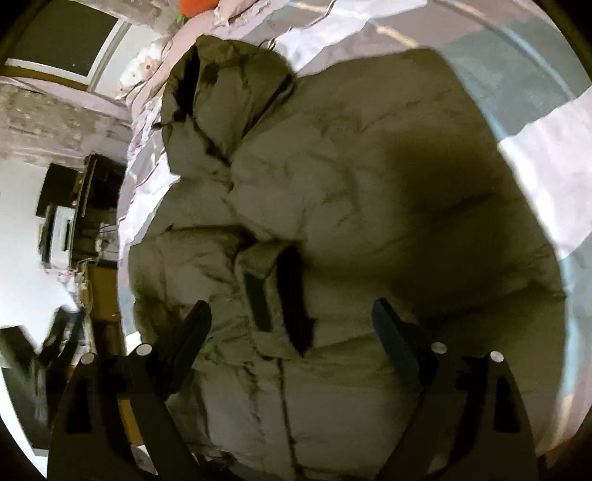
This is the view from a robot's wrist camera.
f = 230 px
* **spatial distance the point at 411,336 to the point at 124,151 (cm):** 184.9
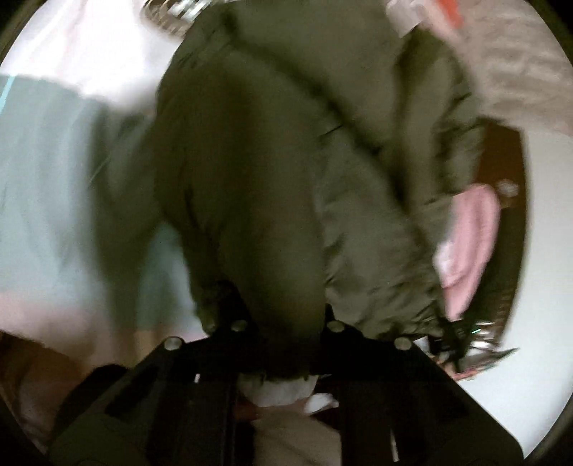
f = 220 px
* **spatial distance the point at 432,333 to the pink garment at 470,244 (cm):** 77.6
